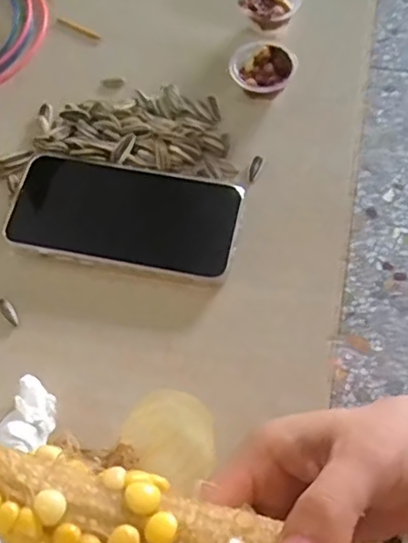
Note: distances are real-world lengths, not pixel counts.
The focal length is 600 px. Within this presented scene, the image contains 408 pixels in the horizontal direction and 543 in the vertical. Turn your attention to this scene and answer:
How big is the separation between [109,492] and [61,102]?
325 millimetres

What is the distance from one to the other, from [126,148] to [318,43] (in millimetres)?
169

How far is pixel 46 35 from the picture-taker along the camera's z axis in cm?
46.7

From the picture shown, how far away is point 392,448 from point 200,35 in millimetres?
359

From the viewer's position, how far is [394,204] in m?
1.187

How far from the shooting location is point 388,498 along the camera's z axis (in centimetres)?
21.0

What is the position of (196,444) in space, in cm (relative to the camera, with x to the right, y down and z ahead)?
(-0.4, 9.2, 31.3)

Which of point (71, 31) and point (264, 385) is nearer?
point (264, 385)

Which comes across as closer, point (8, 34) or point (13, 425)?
point (13, 425)

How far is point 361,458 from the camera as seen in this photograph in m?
0.206

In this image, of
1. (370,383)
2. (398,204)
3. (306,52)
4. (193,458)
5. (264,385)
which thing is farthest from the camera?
(398,204)

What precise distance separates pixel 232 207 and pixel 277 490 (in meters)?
0.208

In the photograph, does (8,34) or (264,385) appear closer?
(264,385)

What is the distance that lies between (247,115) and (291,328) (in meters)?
0.159

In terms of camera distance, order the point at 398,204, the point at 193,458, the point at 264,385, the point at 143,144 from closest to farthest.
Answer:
the point at 193,458 < the point at 264,385 < the point at 143,144 < the point at 398,204

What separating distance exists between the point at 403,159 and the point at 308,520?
3.785 feet

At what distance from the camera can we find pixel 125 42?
18.43 inches

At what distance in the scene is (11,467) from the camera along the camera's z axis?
18.5 centimetres

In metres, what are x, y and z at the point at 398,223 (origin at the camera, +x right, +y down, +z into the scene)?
(0.368, -0.090, 1.150)

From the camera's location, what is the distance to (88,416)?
33.9cm

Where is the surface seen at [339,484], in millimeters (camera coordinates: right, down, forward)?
(45, 71, 196)

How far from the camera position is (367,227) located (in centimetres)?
117.1

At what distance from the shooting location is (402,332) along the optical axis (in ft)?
3.503
